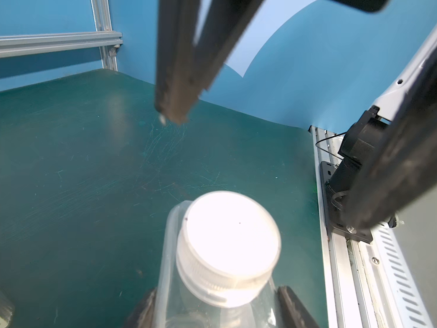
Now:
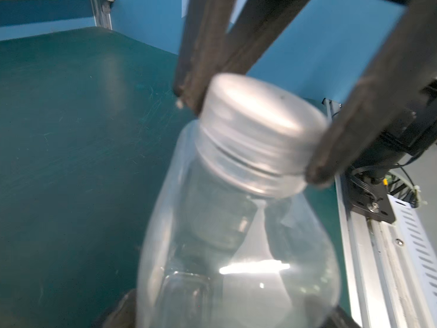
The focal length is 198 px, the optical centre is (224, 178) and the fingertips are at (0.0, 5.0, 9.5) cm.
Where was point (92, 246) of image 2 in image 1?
[99, 272]
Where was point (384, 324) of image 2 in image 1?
out of view
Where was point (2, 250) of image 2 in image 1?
[23, 277]
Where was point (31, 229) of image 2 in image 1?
[47, 258]
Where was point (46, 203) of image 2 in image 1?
[60, 234]
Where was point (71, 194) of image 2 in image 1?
[81, 225]
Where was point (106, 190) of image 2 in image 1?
[111, 221]
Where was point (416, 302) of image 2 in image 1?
[389, 316]
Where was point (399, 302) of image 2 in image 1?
[374, 316]
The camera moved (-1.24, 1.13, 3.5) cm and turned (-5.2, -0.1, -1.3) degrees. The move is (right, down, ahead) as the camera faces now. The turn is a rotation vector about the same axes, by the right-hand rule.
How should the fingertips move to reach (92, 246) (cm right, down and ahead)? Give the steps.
Same point in image 1: (99, 272)
Lens distortion: small
With the camera's turn undone = (99, 272) rotated by (5.2, 0.1, 1.3) degrees = (102, 248)
Shift in x = 102 - 92 = 10 px
Pixels from centre = 102 - 224 = -122 px
Depth = (focal length * move right - pixels from centre * move ahead) / shift = (198 * (-1.24) - (-122) * 3.5) / 10 = (-245.52 - (-427)) / 10 = 181.48 / 10 = 18.1 cm
Right of the camera ~ -12.0 cm
Down from the camera ~ 5.7 cm
Offset = (right, down, depth) - fingertips = (-12.0, 5.7, 18.1) - (0.0, 5.0, 9.5) = (-12.0, 0.7, 8.6) cm
Would the fingertips close on that exact spot? no
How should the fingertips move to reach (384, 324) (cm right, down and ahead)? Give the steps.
Same point in image 1: out of view, so can't triangulate
Depth by eye ~ 18.9 cm
Right of the camera ~ 15.4 cm
Down from the camera ~ 13.0 cm
Offset = (right, down, depth) - fingertips = (15.4, 13.0, 18.9) - (0.0, 5.0, 9.5) = (15.4, 8.0, 9.4) cm
Would the fingertips close on that exact spot? no
